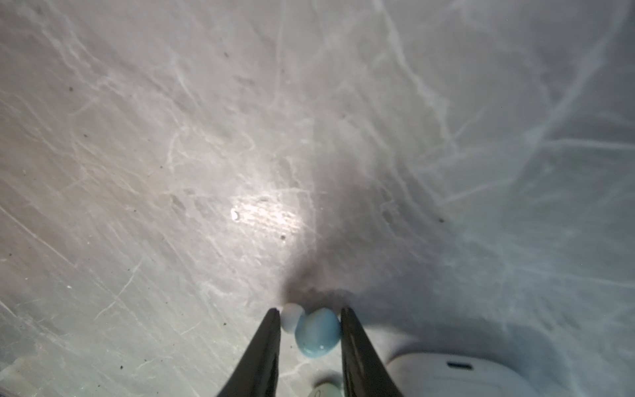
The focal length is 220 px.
Operator: Is the separation between the table at <261, 212> and the camera under 6 inches?
Robot: Yes
Operator: Give me the range from the camera to pixel <118, 243>.
Robot: ~4.3 inches
Operator: camera to pixel <441, 153> distance pls
Robot: ~2.6 inches
Operator: What's farther from the viewpoint: pixel <216, 352> or pixel <99, 348>?
Robot: Pixel <99, 348>
